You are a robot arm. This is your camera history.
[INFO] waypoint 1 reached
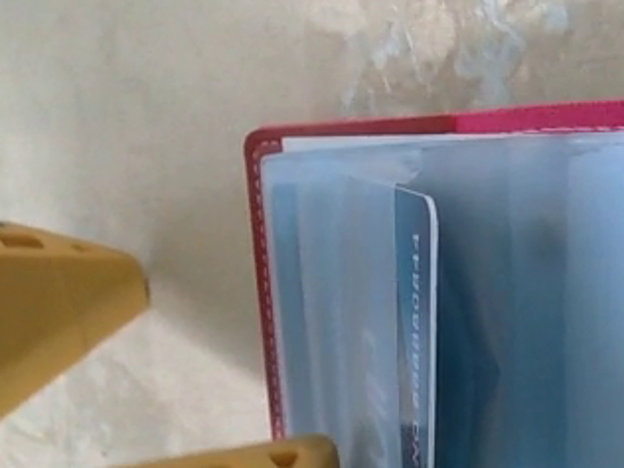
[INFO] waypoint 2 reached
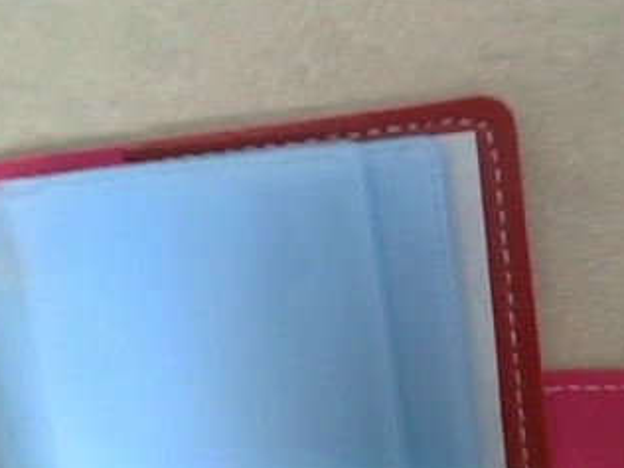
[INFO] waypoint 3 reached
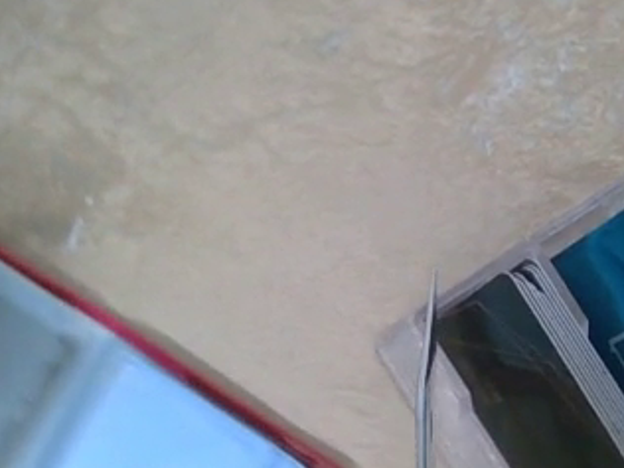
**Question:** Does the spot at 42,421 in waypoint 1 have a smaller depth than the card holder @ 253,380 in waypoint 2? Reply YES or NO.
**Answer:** NO

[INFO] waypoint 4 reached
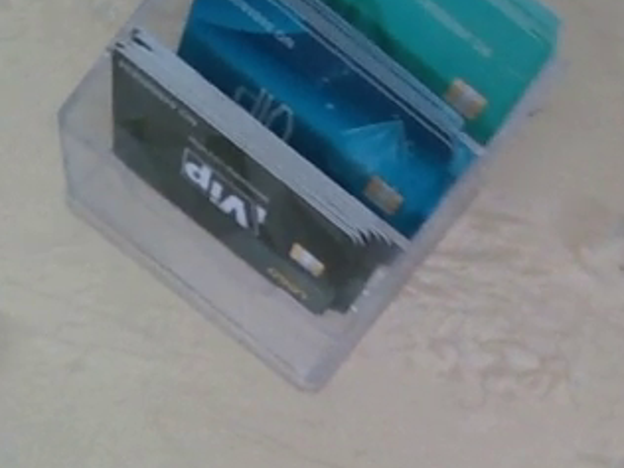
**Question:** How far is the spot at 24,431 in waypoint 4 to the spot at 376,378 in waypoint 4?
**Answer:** 4.5in

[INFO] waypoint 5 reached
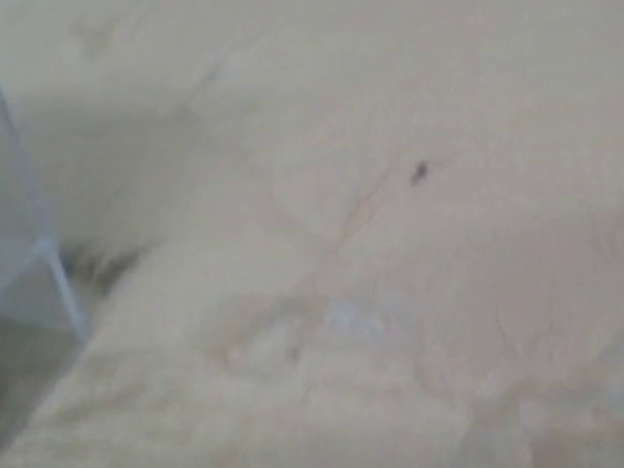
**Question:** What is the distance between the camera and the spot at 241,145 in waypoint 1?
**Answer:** 6.8in

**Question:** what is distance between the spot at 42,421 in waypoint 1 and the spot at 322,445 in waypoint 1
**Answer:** 7.8in

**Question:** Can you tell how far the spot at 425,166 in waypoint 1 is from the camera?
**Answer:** 4.5in

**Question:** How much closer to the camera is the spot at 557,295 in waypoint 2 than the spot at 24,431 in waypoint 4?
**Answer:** 5.8in

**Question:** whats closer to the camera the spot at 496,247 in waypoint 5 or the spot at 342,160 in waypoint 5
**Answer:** The spot at 496,247 in waypoint 5

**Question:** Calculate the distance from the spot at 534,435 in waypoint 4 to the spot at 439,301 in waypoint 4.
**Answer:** 2.2in

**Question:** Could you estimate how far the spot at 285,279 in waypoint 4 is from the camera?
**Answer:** 10.1in

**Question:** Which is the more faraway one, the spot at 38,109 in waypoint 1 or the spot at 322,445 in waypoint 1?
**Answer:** The spot at 38,109 in waypoint 1

